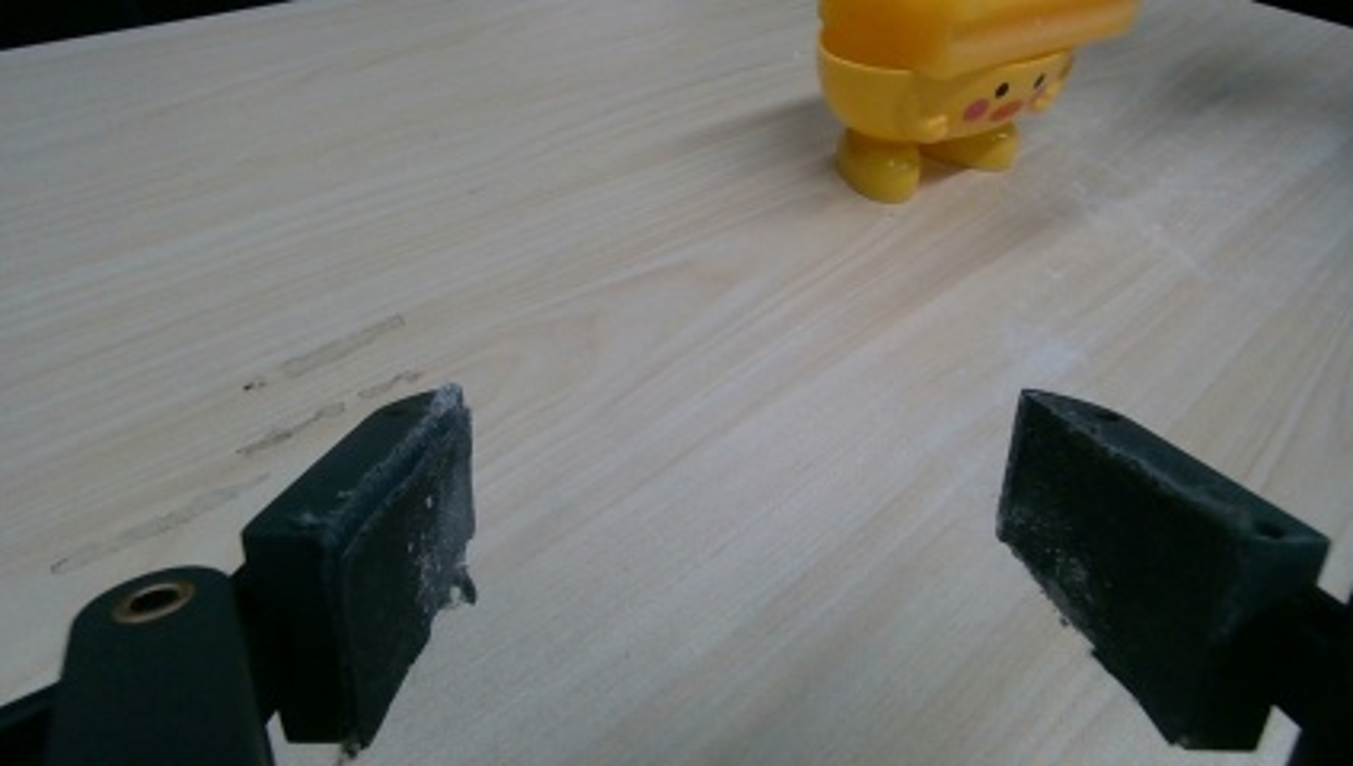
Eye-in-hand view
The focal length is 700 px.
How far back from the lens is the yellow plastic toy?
Approximately 254 mm
